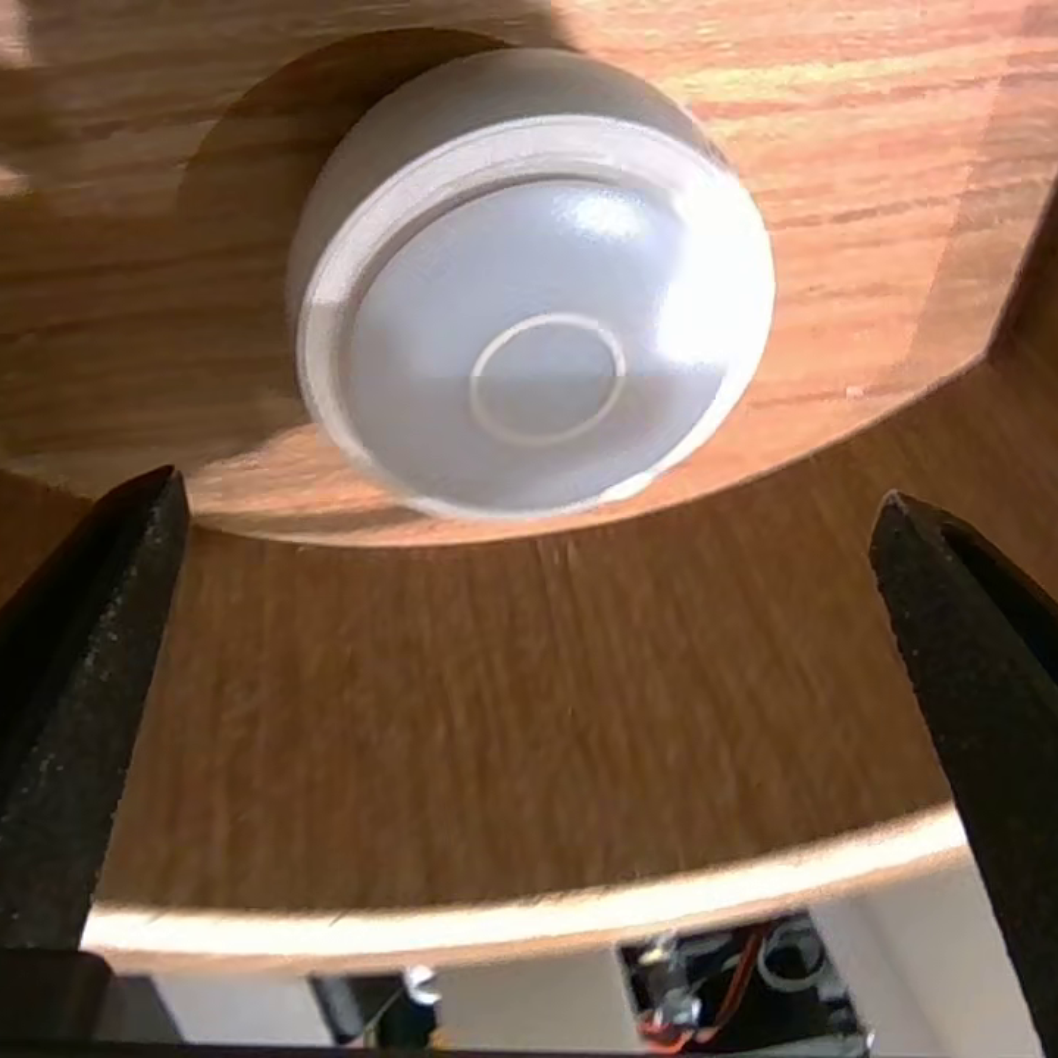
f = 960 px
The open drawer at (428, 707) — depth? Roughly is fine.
0.23 metres
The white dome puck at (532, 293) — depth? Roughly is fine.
0.15 metres
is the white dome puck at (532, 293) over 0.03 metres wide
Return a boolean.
true
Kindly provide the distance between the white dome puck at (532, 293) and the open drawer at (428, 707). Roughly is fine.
0.11 metres
